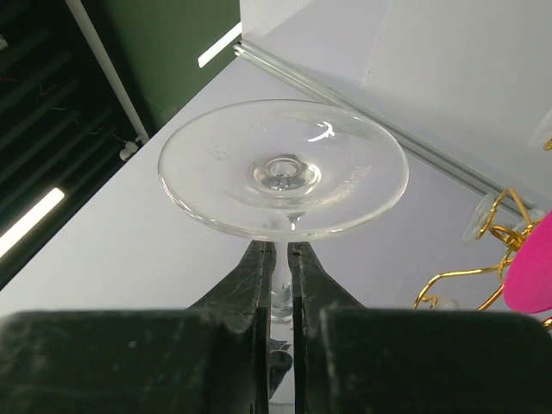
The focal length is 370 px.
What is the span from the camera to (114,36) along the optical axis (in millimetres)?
1482

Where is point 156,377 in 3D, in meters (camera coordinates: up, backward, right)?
(-0.014, -0.031, -0.010)

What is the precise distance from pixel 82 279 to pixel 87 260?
0.117 ft

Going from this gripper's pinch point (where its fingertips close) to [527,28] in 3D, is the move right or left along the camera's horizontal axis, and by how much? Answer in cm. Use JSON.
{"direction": "right", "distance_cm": 37.6}

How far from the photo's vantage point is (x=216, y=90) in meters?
0.845

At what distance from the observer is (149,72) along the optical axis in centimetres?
170.5

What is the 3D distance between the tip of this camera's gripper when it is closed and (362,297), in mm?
631

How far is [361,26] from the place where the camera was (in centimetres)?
70.2

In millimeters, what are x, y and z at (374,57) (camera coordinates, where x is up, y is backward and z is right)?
(303, -747, 201)

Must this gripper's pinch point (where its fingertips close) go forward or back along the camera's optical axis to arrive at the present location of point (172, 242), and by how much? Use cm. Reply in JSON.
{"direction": "forward", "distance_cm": 60.9}

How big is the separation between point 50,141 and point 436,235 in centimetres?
153.9

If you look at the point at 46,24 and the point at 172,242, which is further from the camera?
the point at 46,24

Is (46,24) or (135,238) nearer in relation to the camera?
(135,238)

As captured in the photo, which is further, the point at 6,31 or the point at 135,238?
the point at 6,31

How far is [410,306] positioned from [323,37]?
1.911 ft

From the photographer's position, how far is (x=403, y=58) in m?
0.709

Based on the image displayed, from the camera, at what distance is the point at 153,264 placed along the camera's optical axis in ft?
2.432

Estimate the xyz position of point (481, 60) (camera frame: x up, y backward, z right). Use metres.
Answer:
(0.251, -0.621, 0.353)

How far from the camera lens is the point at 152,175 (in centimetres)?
81.8

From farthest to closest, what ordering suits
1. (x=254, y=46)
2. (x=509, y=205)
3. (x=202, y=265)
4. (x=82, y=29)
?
(x=82, y=29), (x=254, y=46), (x=509, y=205), (x=202, y=265)

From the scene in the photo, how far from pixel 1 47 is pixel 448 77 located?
1391 millimetres

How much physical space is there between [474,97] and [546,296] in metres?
0.652

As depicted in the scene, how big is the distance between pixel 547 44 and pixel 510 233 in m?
0.467

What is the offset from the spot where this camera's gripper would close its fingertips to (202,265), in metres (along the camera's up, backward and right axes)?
(-0.098, -0.593, -0.148)

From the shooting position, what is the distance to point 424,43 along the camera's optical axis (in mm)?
658

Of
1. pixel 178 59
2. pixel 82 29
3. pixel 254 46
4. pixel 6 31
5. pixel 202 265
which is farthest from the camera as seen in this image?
pixel 178 59

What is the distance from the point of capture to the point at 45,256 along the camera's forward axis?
74.2 cm
